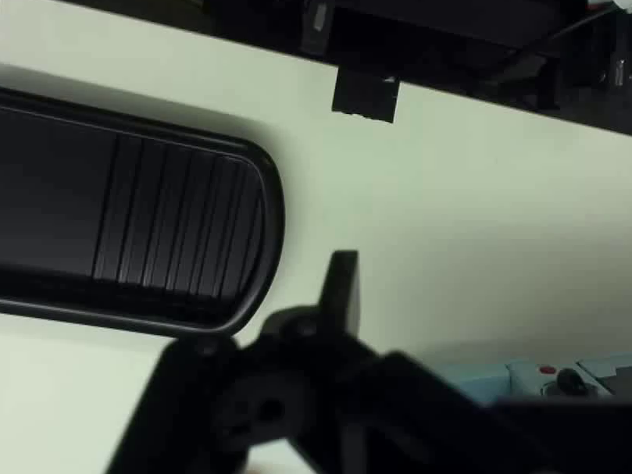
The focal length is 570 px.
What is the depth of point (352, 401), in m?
0.092
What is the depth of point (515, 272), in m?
0.501
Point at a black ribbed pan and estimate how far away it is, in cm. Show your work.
Pixel: (90, 215)
Edge pixels: (72, 320), (102, 110)
Span in the image = sqrt((102 - 72)^2 + (320 - 110)^2) = 212 px
Actual span: about 15.6 cm
Distance from the camera = focal length * actual span / span in the image = 570 * 15.6 / 212 = 41.9 cm
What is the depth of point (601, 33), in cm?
44.4
